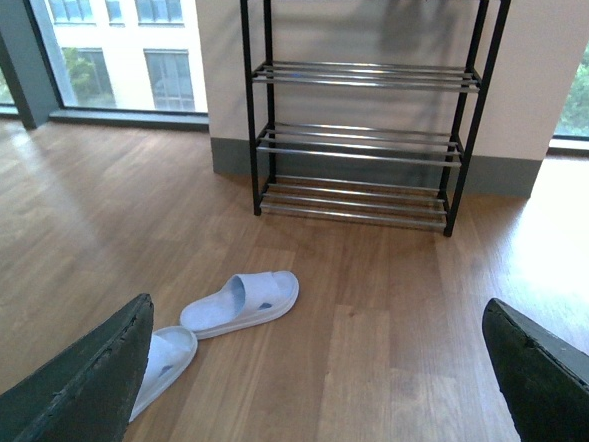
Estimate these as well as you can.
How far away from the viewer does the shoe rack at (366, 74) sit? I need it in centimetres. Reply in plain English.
The shoe rack at (366, 74) appears at a camera distance of 98.2cm.
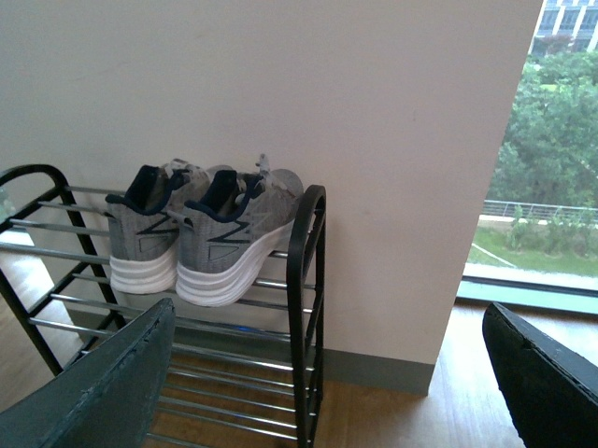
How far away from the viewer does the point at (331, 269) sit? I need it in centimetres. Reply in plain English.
The point at (331, 269) appears at a camera distance of 68.5cm.
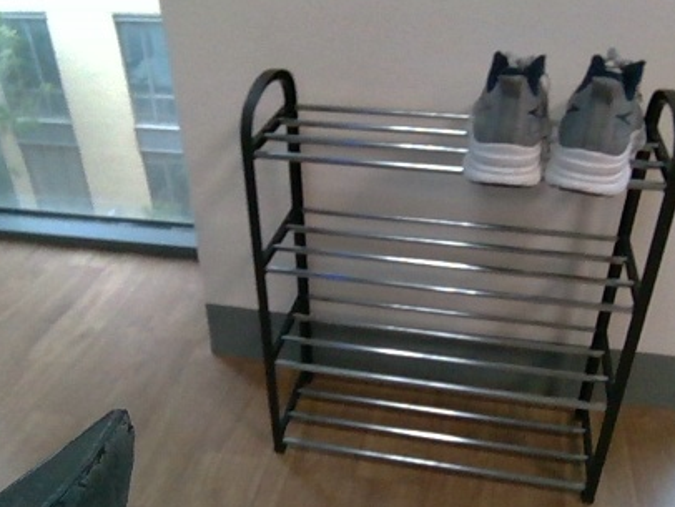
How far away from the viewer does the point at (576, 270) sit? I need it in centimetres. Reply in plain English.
The point at (576, 270) appears at a camera distance of 97.8cm.
